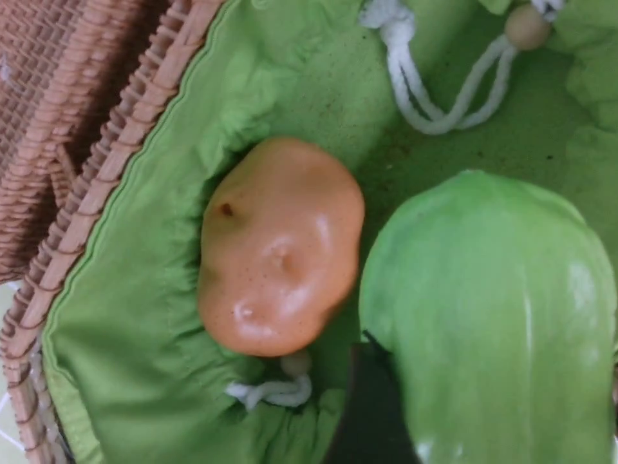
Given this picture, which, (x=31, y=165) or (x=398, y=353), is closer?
(x=398, y=353)

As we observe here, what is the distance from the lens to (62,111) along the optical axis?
0.184 m

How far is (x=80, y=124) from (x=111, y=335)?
75 millimetres

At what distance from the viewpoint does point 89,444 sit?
0.194 metres

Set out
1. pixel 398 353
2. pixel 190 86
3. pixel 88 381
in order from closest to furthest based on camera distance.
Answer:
pixel 398 353 → pixel 190 86 → pixel 88 381

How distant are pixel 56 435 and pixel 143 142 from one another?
0.104 meters

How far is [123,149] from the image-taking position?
15.9 cm

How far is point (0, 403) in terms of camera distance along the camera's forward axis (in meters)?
0.351

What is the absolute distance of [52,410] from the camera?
0.621 ft

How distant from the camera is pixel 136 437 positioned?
0.208 m

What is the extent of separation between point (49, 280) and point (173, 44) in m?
0.080

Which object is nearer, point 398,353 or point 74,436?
point 398,353

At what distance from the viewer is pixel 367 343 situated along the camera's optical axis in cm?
11.2

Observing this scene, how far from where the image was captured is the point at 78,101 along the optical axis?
0.609 feet

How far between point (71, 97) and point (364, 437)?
0.493 ft

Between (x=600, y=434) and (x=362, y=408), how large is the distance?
0.046 metres

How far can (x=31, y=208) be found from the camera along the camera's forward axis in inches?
8.09

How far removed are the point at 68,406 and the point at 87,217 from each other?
68mm

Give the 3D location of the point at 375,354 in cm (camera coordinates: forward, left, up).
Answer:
(10.6, -1.2, -2.2)

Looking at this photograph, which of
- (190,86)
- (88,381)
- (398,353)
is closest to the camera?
(398,353)

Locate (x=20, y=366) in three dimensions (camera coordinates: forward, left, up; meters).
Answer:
(0.183, 0.093, -0.043)

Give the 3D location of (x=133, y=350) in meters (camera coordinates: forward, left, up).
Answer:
(0.214, 0.065, -0.044)
